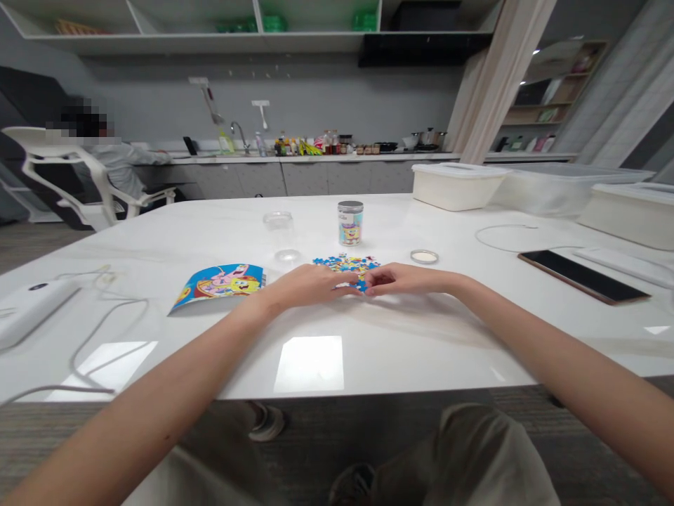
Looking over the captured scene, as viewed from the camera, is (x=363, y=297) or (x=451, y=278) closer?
(x=451, y=278)

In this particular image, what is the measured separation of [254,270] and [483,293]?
350 millimetres

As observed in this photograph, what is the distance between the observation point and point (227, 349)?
0.225 metres

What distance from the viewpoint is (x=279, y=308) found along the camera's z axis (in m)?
0.270

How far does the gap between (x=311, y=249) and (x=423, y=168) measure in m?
0.604

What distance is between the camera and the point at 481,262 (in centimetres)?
43.0

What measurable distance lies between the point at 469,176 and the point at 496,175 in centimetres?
8.0

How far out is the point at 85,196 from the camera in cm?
160.7

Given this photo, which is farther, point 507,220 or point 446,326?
point 507,220

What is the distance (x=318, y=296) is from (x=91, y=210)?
2225mm

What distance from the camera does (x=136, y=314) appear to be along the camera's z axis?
0.325 meters

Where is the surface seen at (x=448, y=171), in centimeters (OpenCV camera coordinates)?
(35.5, -34.4, 69.8)

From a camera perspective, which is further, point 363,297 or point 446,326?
point 363,297

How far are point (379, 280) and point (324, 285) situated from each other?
0.388 ft

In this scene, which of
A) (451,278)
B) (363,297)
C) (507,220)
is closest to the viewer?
(451,278)

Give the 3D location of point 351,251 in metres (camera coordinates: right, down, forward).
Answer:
(0.032, -0.003, 0.482)

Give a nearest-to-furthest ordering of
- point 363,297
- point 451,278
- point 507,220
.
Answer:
point 451,278
point 363,297
point 507,220

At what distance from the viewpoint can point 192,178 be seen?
2006 millimetres

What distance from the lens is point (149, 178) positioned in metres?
1.869

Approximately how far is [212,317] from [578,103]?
3452mm

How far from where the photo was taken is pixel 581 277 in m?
0.370

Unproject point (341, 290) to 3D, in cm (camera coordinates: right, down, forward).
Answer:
(0.7, 7.2, 31.9)

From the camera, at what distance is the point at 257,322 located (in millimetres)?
253
